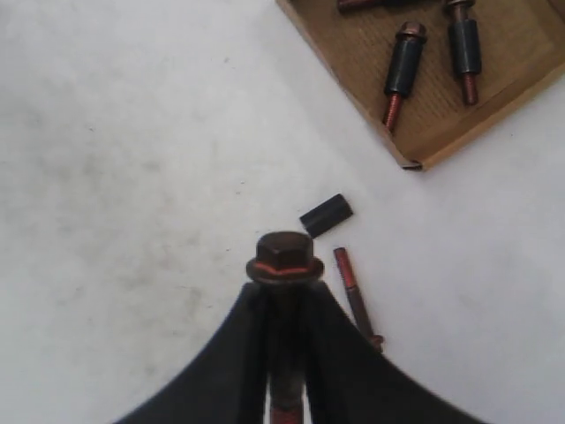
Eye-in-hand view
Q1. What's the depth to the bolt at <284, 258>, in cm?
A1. Somewhere near 10.9 cm.

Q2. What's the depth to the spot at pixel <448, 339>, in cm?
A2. Somewhere near 30.5 cm.

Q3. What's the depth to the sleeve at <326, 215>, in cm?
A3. Somewhere near 29.0 cm.

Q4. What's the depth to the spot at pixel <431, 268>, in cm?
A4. Somewhere near 30.4 cm.

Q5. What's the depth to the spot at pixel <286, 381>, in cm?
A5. Somewhere near 11.3 cm.

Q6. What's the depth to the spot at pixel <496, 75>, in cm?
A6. Somewhere near 29.8 cm.

